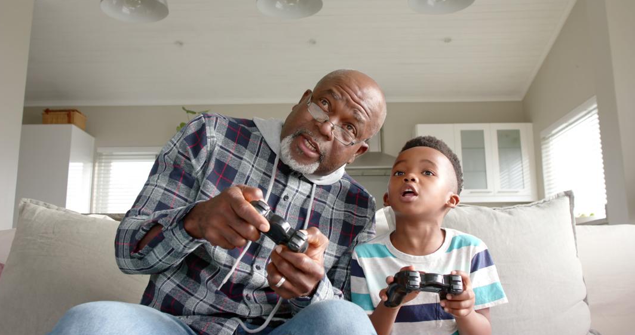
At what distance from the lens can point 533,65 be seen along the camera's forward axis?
19.0 ft

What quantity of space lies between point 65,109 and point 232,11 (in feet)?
8.40

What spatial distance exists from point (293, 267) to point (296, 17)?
2441 millimetres

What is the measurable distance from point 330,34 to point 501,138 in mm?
2351

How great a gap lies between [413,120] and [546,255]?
495 centimetres

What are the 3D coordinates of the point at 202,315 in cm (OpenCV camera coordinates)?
(-24, 31, 109)

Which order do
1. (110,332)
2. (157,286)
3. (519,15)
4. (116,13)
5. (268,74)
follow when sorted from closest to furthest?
(110,332), (157,286), (116,13), (519,15), (268,74)

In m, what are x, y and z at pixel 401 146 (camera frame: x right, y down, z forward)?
(0.99, -0.25, 6.23)

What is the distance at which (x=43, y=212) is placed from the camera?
154cm

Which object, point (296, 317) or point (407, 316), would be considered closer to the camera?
point (296, 317)

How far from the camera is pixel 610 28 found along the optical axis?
302 centimetres

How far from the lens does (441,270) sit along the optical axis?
1296 millimetres

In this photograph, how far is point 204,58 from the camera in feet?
18.4

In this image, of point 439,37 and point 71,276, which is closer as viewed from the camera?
point 71,276

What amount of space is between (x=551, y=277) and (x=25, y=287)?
1.41 meters

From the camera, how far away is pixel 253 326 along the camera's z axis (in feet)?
3.67

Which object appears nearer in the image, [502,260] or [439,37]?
[502,260]

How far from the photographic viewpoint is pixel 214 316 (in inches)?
43.7

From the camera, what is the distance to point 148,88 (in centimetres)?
611

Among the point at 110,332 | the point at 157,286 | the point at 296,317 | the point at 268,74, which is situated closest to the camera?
the point at 110,332

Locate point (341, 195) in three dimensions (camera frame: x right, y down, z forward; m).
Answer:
(0.06, 0.07, 1.37)

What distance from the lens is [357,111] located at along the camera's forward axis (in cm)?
131

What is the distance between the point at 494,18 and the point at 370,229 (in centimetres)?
422
